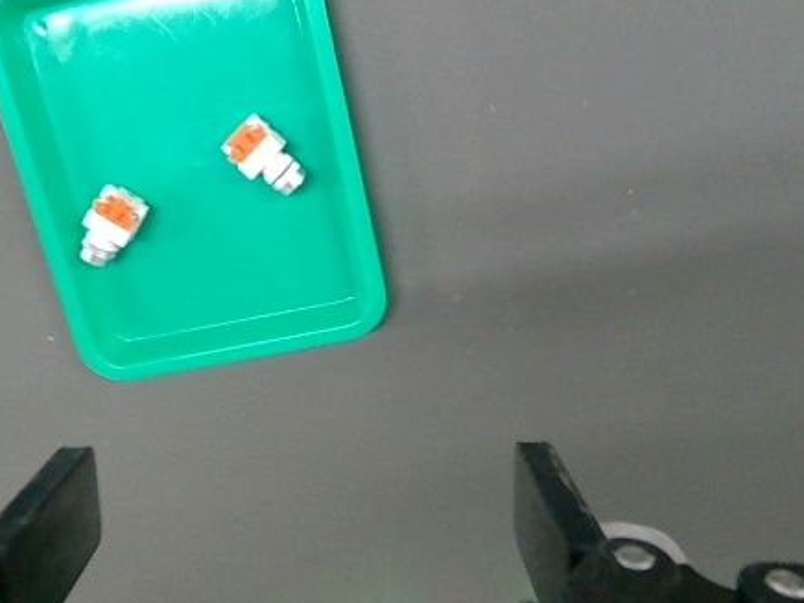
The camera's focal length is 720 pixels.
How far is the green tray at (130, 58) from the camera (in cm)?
57.2
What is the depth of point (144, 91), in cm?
57.1
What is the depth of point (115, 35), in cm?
56.1
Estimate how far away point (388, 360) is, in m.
0.62
